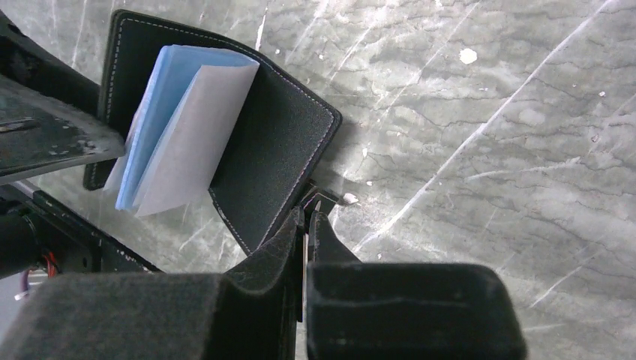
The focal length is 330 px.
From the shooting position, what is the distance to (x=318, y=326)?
30 millimetres

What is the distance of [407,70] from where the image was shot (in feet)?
0.538

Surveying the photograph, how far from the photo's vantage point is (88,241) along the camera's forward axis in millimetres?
315

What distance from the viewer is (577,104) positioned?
0.451 feet

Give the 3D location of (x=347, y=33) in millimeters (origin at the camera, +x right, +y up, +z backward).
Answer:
(13, 77, -173)

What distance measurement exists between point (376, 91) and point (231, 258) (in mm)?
161

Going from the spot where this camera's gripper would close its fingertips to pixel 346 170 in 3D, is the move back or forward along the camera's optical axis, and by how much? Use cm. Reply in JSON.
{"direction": "forward", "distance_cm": 4.0}

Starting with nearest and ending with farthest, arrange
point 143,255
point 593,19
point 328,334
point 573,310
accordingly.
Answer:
1. point 328,334
2. point 593,19
3. point 573,310
4. point 143,255

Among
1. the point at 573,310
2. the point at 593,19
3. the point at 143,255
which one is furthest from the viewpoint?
the point at 143,255

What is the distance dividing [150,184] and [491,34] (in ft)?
0.592

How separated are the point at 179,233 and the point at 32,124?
13.5 centimetres

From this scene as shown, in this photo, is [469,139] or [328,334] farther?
[469,139]

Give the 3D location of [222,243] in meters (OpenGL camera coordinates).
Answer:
(-0.076, -0.049, -0.244)

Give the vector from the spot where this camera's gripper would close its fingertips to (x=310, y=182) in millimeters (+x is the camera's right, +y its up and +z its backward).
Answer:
(-2, 16, -48)

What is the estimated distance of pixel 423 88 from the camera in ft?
0.533

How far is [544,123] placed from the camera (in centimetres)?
14.4

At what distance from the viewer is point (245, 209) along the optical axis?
8.35 inches

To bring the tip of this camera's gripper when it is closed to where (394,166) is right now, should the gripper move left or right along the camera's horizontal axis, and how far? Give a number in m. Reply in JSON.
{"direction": "right", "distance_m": 0.044}

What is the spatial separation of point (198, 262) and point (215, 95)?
14.9 centimetres

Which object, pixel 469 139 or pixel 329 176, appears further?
pixel 329 176

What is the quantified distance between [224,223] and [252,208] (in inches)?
1.70

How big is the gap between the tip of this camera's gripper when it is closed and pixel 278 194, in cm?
5.3

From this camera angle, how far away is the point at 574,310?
0.153 meters

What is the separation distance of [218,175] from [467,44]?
16.7 centimetres

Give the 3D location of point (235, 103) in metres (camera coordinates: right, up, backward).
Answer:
(-0.052, 0.044, -0.191)

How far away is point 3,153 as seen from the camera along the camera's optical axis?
14.9cm

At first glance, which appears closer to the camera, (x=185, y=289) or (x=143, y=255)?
(x=185, y=289)
